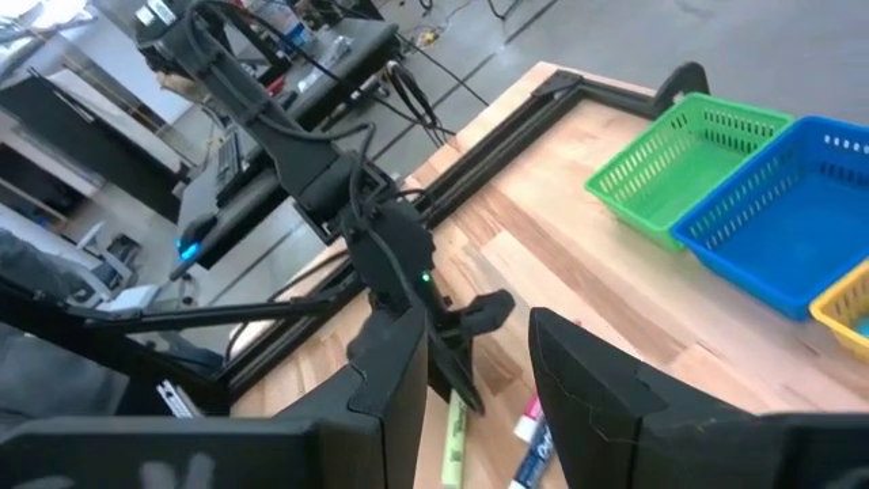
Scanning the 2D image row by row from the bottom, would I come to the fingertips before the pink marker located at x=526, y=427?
No.

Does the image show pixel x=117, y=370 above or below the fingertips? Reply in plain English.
Pixel x=117, y=370 appears below the fingertips in the image.

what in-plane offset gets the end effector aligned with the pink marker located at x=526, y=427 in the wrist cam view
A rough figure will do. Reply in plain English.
7 centimetres to the right and 23 centimetres down.

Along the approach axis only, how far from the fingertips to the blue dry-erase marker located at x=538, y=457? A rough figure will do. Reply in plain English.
19 centimetres from the fingertips.

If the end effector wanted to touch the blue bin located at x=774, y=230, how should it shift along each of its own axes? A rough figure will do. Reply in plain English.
Go 28 centimetres to the right, 6 centimetres down and 27 centimetres forward.

